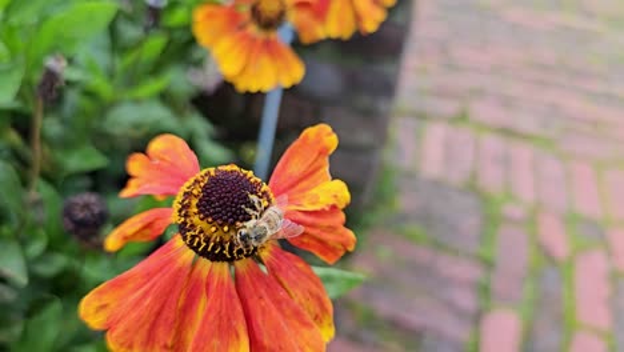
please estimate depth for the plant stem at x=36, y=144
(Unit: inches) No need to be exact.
Depth: 16 in.
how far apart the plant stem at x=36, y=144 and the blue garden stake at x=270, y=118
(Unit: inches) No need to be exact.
About 5 in.
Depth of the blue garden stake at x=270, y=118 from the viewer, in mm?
Somewhere near 494 mm.
